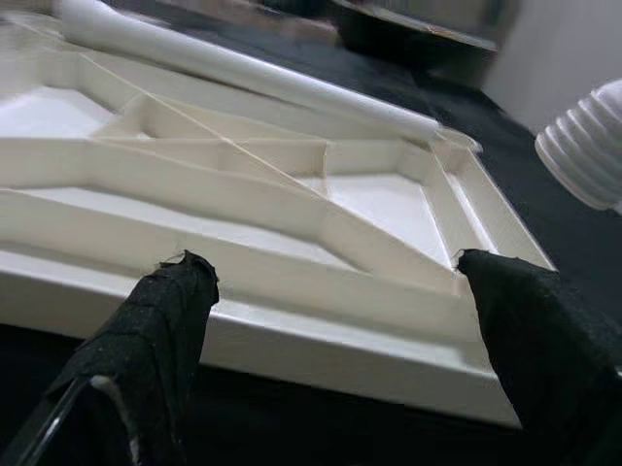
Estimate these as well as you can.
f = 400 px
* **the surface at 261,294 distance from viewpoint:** 15 centimetres
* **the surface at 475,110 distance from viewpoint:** 81 centimetres
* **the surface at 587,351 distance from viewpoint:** 6 centimetres
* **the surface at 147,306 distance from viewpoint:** 7 centimetres
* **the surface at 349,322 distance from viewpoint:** 15 centimetres
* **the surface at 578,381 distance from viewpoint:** 6 centimetres
